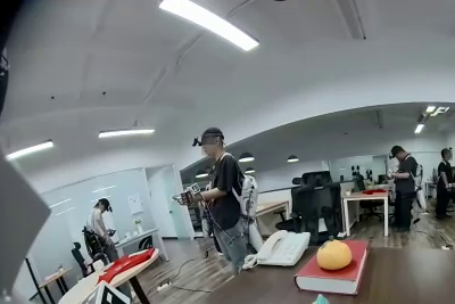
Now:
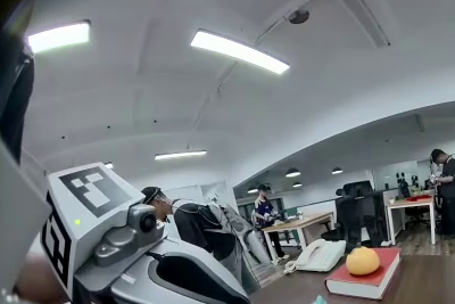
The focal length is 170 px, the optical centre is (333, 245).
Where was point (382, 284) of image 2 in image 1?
[357, 279]
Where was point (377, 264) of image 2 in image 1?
[349, 259]
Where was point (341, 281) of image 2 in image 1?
[314, 277]
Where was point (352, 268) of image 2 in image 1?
[323, 262]
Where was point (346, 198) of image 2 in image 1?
[304, 188]
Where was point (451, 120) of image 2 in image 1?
[410, 119]
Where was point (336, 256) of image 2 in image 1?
[300, 249]
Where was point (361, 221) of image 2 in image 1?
[318, 212]
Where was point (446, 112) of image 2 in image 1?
[407, 111]
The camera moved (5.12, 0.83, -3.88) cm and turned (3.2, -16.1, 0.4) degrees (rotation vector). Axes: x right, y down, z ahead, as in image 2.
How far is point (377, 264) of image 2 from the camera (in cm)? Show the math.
Same point in image 1: (349, 259)
Lens distortion: small
Corrected for the turn = (349, 259) rotated by (-3.2, 16.1, -0.4) degrees = (400, 270)
Shift in x = 400 - 377 = 23 px
Pixels from centre = 400 - 333 = 67 px
Depth = (focal length * move right - pixels from centre * move ahead) / shift = (170 * 5.12 - 67 * (-3.88)) / 23 = (870.4 - (-259.96)) / 23 = 1130.36 / 23 = 49.1 cm
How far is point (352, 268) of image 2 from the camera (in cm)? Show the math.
Same point in image 1: (323, 262)
Lens distortion: small
Corrected for the turn = (323, 262) rotated by (-3.2, 16.1, -0.4) degrees = (372, 272)
Shift in x = 372 - 352 = 20 px
Pixels from centre = 372 - 333 = 39 px
Depth = (focal length * move right - pixels from centre * move ahead) / shift = (170 * 5.12 - 39 * (-3.88)) / 20 = (870.4 - (-151.32)) / 20 = 1021.72 / 20 = 51.1 cm
